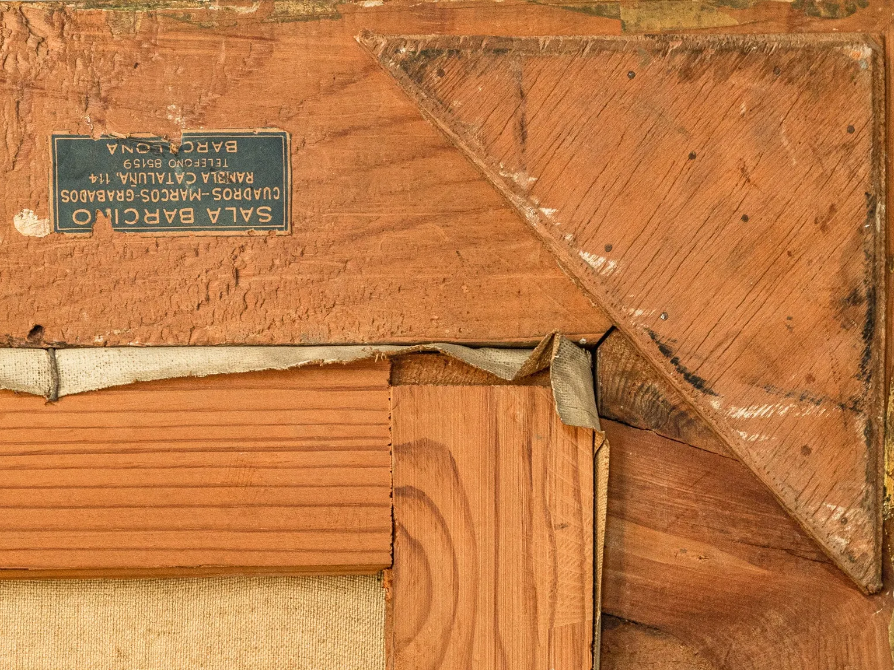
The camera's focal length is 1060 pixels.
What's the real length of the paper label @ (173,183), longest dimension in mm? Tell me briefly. Somewhere around 43 mm.
